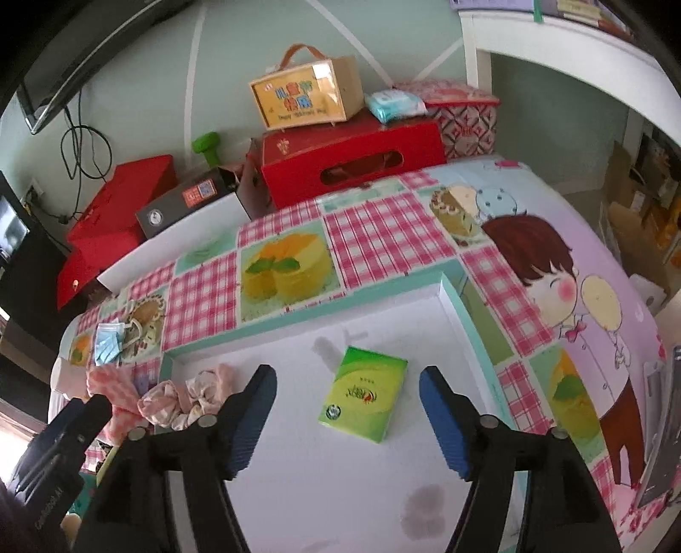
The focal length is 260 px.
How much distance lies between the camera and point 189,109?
431 mm

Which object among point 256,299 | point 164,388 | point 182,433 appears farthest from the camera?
point 256,299

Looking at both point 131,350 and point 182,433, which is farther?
point 131,350

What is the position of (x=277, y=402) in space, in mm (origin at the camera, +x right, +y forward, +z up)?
(-58, 206, -87)

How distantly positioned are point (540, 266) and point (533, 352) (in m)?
0.10

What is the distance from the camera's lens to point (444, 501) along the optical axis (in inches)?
5.31

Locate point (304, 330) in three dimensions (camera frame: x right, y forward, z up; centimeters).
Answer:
(-3.7, 23.7, -2.8)

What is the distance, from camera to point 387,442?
0.17m

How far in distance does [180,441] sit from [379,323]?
0.609 ft

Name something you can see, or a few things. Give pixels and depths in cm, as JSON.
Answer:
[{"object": "tray", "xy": [460, 306], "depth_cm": 19.4}]

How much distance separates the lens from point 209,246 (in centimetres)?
35.1

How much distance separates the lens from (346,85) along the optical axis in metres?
0.37

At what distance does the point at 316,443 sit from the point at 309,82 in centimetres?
54.4

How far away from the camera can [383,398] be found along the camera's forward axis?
0.550 ft

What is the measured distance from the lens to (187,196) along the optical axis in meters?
0.36

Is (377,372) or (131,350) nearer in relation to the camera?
(377,372)

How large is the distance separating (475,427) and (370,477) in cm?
12.8

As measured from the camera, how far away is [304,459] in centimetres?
17.5
